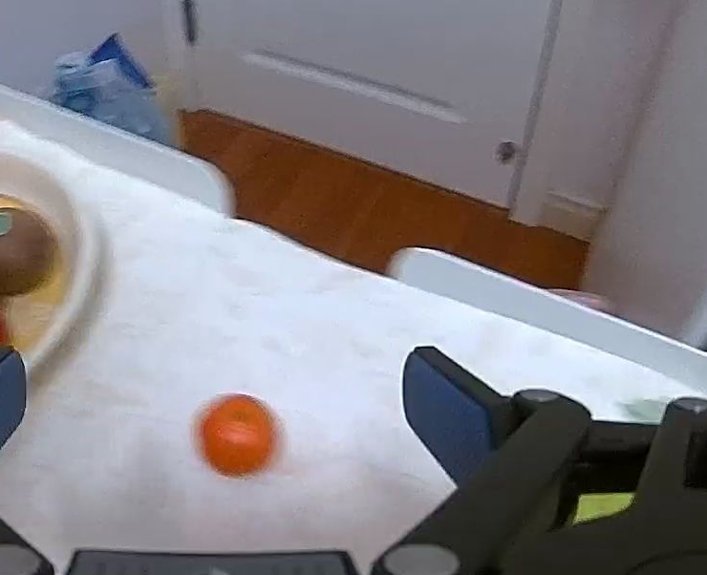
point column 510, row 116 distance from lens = 130.6cm.
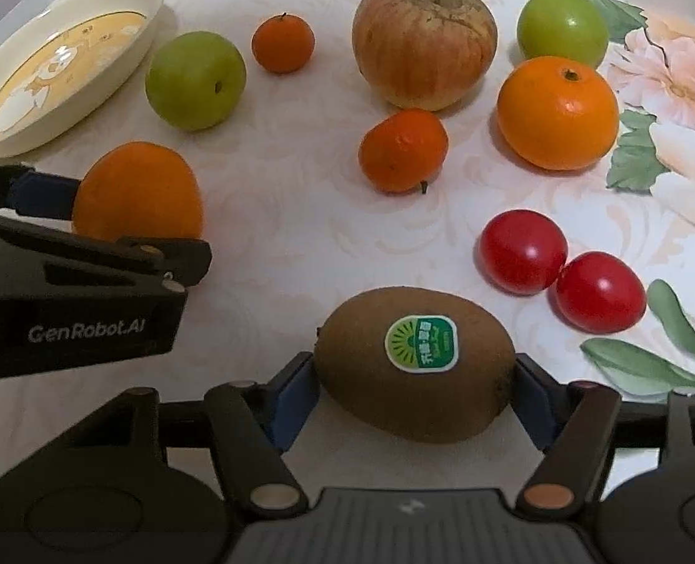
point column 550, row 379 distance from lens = 10.5cm.
